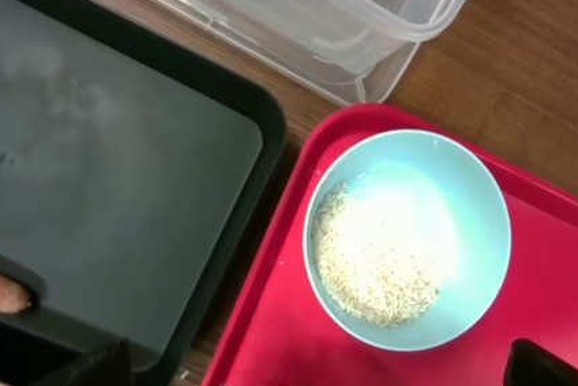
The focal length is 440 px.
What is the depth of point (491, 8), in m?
0.30
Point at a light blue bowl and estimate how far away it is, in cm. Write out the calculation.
Position in the image: (408, 162)
Endpoints: (406, 130), (406, 349)
Span in the image = 349 - 130 = 219 px
Physical span: about 12.4 cm
Depth = focal length * physical span / span in the image = 440 * 12.4 / 219 = 24.9 cm
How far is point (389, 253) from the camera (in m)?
0.28
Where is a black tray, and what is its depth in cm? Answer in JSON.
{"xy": [11, 347], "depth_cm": 23.4}
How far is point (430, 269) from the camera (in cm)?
28.1
